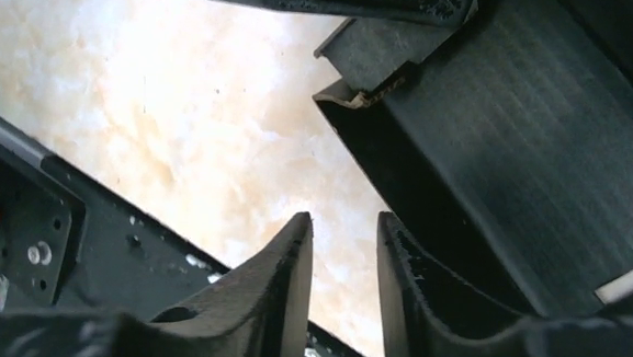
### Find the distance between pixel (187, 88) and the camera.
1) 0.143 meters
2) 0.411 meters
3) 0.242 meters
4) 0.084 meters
3

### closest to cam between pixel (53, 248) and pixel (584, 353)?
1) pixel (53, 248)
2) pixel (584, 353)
2

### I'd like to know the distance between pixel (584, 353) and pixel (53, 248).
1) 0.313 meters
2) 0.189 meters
1

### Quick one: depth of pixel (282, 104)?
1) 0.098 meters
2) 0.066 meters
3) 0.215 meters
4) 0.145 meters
3

